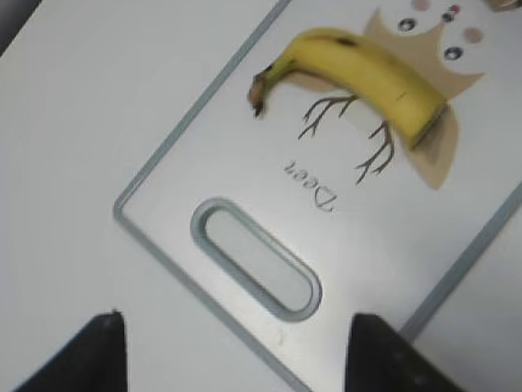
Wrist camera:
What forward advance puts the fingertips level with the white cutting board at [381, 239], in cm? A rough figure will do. Around 27 cm.
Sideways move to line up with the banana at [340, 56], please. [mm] Right: 74 mm.
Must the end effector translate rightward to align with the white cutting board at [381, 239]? Yes.
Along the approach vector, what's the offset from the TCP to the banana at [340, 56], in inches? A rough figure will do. Around 12 in.
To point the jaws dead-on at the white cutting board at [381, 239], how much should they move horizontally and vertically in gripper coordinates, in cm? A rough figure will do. Right: 10 cm, down: 9 cm.
